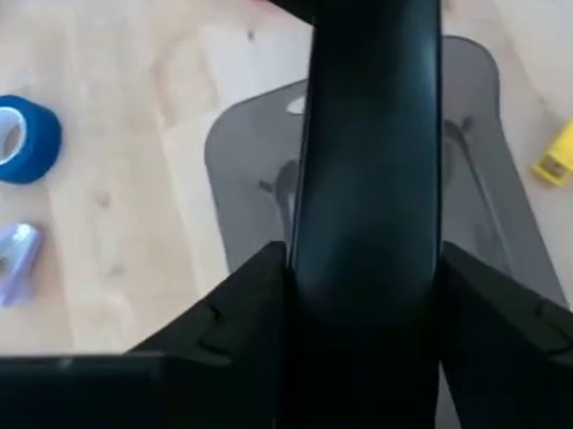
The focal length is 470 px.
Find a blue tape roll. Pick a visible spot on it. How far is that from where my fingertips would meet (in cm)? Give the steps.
Where the fingertips would meet: at (352, 256), depth ≈ 11.0 cm
Blue tape roll: at (16, 164), depth ≈ 31.7 cm
Forward = object depth - fingertip depth = 31.7 - 11.0 = 20.7 cm
Right of the fingertips ≈ -21.1 cm
Down from the fingertips ≈ -2.7 cm
Straight-line distance = √(forward² + right² + down²) = √(20.7² + (-21.1)² + (-2.7)²) = 29.7 cm
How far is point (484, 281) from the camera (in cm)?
8.3
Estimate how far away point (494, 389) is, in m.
0.07
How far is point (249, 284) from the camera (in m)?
0.08
